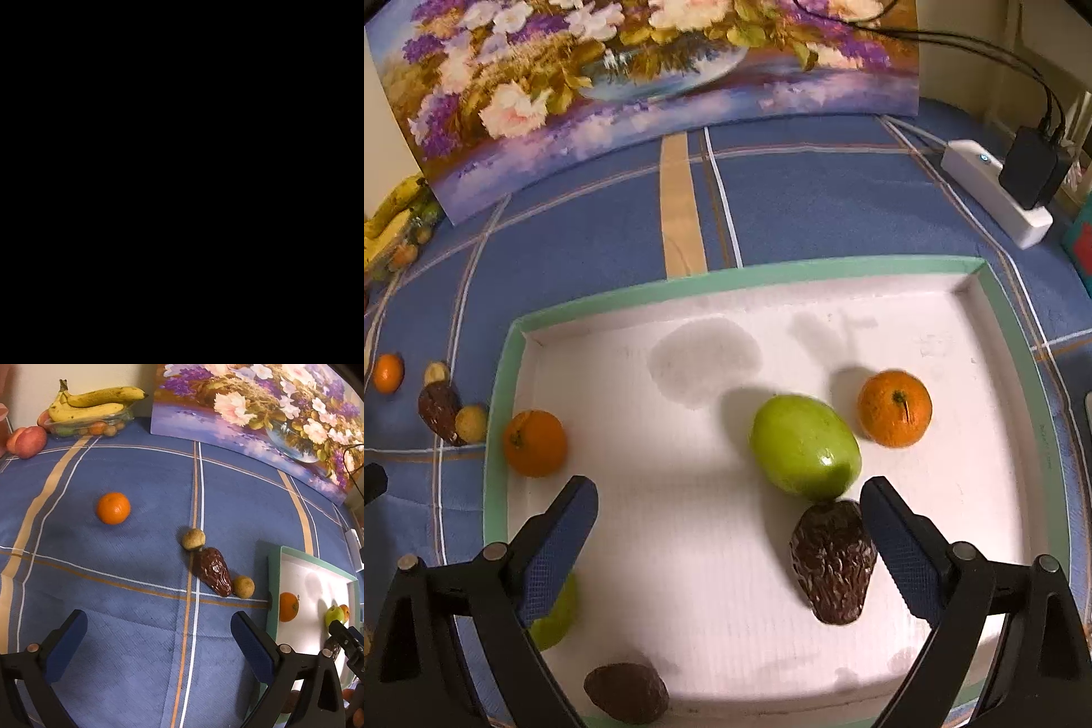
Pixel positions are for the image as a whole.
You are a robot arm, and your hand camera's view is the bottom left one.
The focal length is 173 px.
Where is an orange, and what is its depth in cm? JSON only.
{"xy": [113, 508], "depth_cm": 17.7}
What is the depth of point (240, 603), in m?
0.175
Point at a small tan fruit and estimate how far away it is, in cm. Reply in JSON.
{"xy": [193, 539], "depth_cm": 18.1}
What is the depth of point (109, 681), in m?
0.137
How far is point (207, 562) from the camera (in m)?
0.162
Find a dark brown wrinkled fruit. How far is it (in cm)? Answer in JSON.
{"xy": [213, 572], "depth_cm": 16.2}
